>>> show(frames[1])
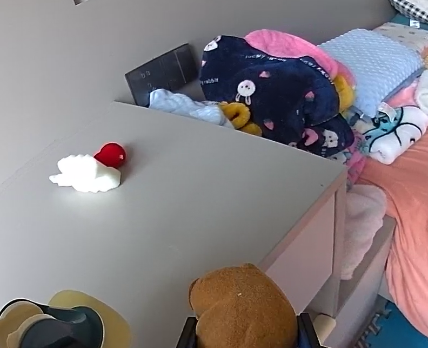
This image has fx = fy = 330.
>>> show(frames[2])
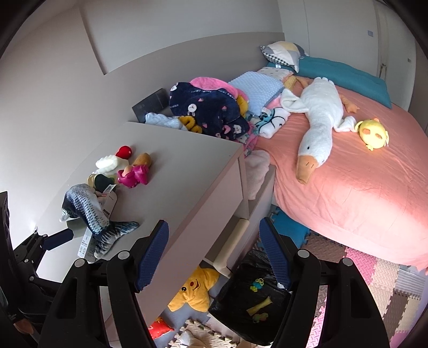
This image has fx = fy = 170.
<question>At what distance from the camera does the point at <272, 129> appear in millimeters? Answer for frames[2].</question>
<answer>686</answer>
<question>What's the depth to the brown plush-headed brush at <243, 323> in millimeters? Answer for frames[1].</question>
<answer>97</answer>
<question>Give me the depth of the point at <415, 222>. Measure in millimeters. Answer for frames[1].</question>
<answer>598</answer>
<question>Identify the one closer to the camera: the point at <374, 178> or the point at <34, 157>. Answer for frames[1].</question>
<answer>point at <34, 157></answer>
